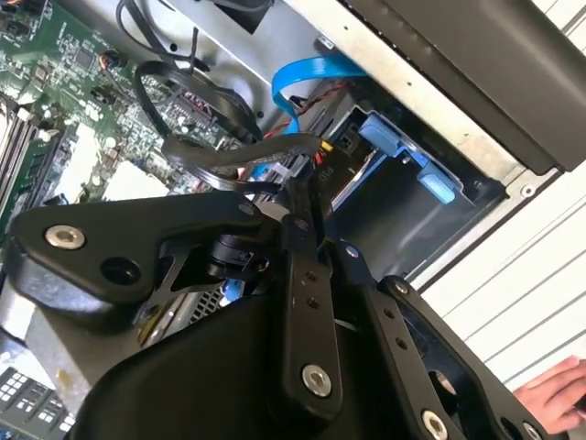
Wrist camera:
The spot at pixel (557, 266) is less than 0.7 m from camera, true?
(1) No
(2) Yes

2

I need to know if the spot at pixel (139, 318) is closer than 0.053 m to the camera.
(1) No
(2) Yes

1

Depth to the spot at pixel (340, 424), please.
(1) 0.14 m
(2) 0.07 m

2

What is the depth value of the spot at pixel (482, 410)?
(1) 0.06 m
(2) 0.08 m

2

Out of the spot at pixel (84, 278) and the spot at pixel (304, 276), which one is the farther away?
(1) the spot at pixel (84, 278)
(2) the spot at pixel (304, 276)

2

